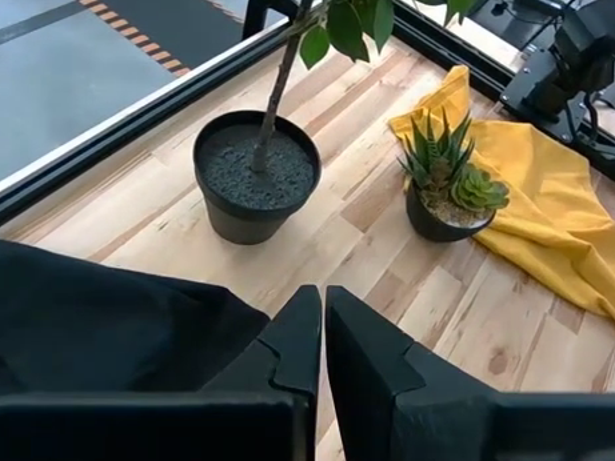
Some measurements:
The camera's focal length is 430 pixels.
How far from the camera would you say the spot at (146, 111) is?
51.1 cm.
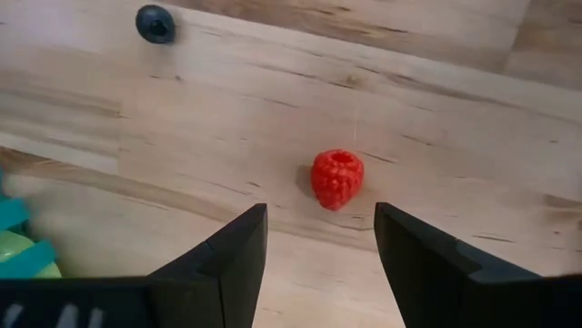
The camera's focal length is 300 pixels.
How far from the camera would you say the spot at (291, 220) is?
15.2 cm.
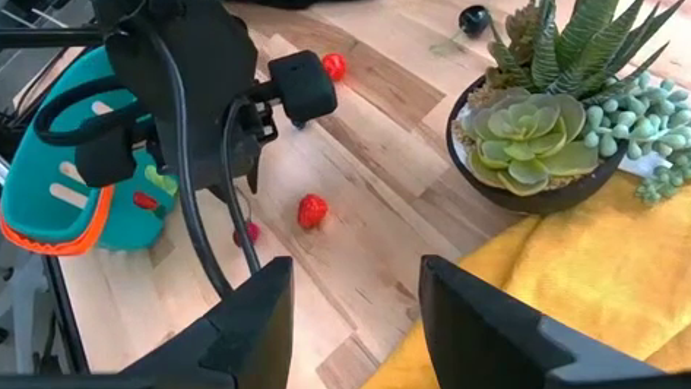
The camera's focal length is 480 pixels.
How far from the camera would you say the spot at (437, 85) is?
40.3 cm.
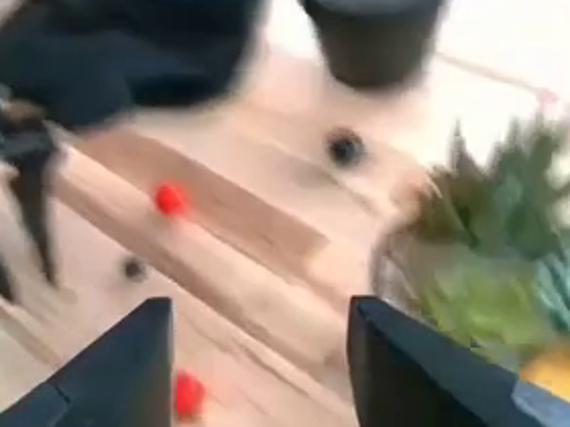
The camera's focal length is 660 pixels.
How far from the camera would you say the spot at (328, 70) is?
53.3 cm.
